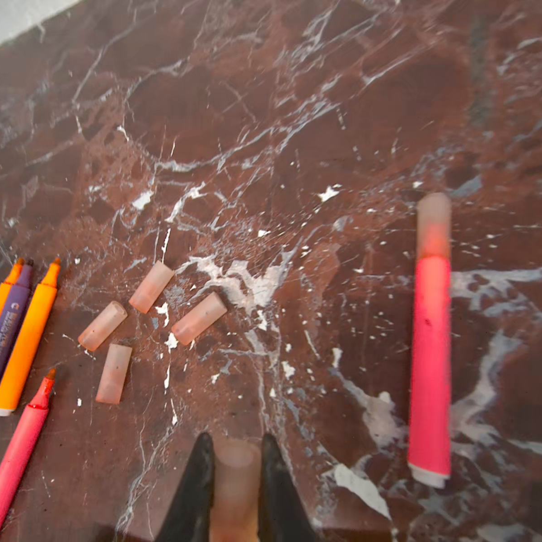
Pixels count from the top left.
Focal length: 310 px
Judging from the image, the pink pen at (x=431, y=343) is about 13.4 centimeters long.
Of the pink pen at (x=431, y=343) and the pinkish pen cap at (x=160, y=275), nearest the camera position is the pink pen.
The distance between the lens and the purple pen at (x=3, y=337) is 26.1 centimeters.
